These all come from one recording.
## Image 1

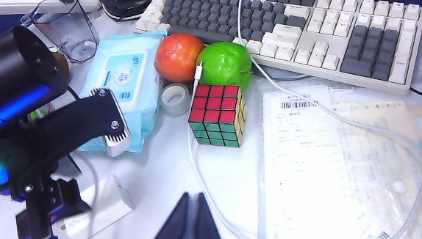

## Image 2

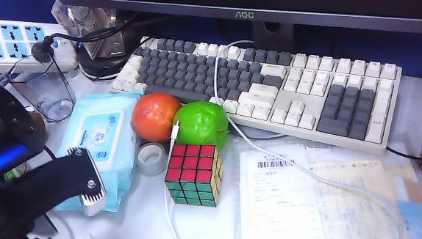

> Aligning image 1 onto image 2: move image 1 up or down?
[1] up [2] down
2
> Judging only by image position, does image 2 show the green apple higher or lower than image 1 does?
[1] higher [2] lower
2
